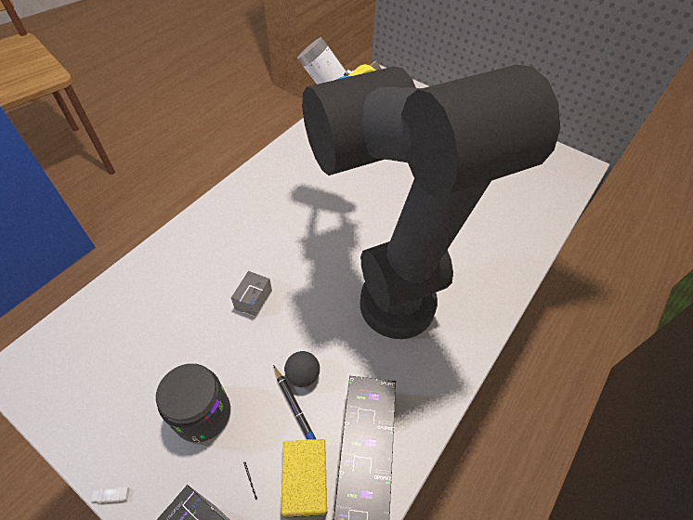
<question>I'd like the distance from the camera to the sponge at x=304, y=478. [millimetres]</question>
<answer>643</answer>
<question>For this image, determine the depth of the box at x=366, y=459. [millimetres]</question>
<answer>623</answer>
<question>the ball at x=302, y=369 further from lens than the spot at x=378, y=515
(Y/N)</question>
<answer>Y.</answer>
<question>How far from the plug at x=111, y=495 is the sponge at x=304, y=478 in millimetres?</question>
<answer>269</answer>
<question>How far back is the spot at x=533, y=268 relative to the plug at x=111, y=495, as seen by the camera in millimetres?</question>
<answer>260</answer>
